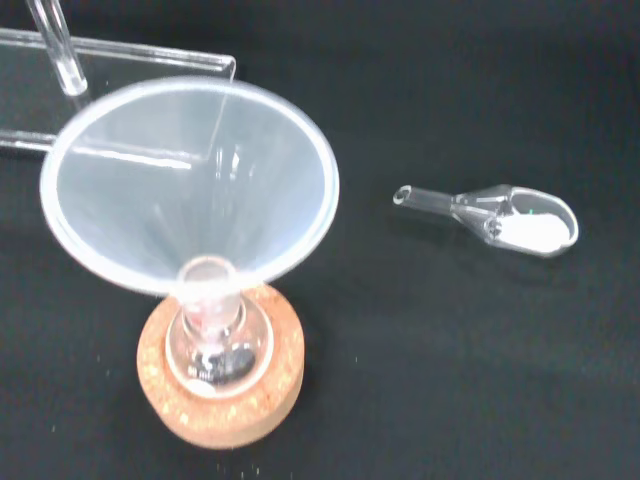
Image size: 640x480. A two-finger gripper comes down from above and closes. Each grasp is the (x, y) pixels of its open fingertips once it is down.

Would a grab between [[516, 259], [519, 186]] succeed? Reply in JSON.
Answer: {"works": true}

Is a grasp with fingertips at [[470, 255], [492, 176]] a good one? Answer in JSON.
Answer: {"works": true}

